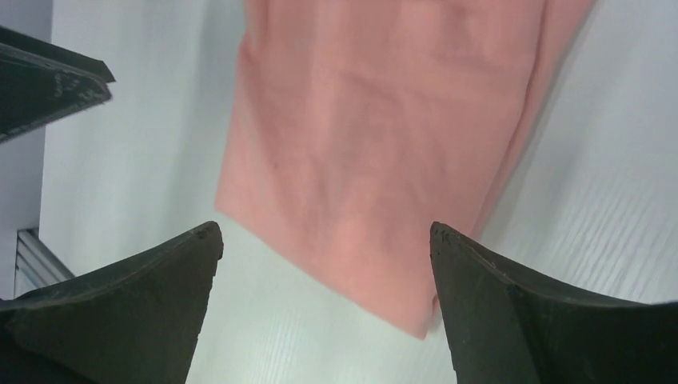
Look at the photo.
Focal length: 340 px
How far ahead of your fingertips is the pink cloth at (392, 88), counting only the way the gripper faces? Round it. about 12 centimeters
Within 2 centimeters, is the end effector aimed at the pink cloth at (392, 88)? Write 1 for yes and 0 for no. 0
